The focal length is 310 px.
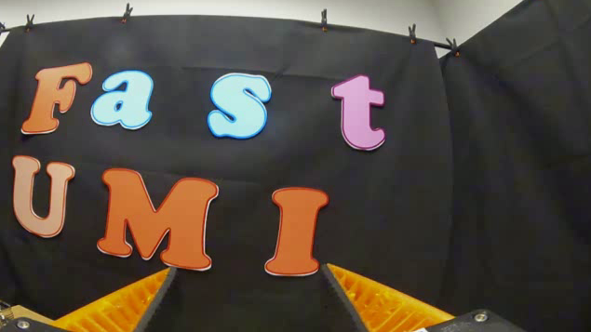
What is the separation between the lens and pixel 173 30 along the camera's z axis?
79.1cm

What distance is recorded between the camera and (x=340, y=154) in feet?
2.725

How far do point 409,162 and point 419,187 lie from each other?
9.2 cm

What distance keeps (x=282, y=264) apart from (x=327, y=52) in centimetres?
72.4

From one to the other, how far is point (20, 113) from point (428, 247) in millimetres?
1443

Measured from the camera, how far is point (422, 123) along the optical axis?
885 millimetres

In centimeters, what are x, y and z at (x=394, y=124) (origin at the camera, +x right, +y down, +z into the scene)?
(30.7, -13.9, 87.6)

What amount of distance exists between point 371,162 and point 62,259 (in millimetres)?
998

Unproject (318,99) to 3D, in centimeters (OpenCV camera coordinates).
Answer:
(7.0, -21.3, 83.5)

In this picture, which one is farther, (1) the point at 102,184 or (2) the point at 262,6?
(2) the point at 262,6

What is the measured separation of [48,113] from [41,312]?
80.9cm

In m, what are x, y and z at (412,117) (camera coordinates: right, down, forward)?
(0.377, -0.164, 0.885)

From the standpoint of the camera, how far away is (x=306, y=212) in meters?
0.793

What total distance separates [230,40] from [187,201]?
22.17 inches

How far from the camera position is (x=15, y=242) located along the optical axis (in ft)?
2.067

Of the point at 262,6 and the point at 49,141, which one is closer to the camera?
the point at 49,141

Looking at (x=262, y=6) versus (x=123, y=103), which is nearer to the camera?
(x=123, y=103)

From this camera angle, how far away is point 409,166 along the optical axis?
2.841 ft

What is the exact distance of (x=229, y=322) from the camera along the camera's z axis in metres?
0.744

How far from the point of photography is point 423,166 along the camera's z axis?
0.872 meters

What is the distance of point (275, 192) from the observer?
777 mm
